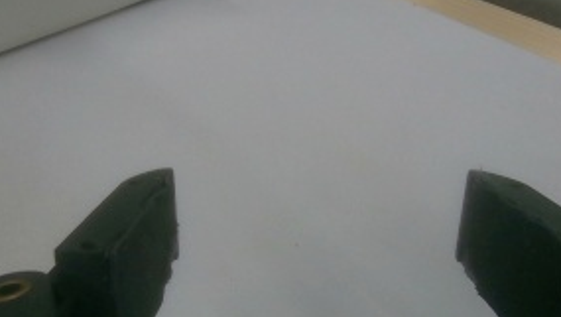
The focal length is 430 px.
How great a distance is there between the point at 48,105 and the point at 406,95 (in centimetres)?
24.7

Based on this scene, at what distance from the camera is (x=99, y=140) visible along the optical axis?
268 mm

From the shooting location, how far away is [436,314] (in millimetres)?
189

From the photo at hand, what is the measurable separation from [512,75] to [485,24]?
0.12 metres

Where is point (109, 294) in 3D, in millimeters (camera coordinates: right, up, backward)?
(-27, -21, -66)

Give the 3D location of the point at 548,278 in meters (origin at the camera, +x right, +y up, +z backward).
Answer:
(0.045, -0.020, -0.071)

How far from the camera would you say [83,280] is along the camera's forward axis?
0.07 metres

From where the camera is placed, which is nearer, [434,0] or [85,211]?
[85,211]

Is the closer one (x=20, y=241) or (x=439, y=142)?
(x=20, y=241)

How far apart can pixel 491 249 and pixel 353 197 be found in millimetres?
149

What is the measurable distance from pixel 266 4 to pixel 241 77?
0.11 meters

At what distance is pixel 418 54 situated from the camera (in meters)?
0.33

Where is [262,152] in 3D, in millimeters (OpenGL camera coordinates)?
(-11, 4, -260)

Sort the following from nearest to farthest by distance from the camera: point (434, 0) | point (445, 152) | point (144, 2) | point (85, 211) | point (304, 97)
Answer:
point (85, 211), point (445, 152), point (304, 97), point (144, 2), point (434, 0)

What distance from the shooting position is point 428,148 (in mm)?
260

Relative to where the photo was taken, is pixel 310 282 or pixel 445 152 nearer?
pixel 310 282

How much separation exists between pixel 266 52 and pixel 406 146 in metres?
0.14

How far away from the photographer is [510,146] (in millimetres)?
261

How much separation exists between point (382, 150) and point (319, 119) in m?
0.05

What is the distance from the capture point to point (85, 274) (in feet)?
0.21

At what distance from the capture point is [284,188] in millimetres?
240

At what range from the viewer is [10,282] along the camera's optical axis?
64 mm

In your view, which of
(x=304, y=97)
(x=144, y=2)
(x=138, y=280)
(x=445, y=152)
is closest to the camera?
(x=138, y=280)
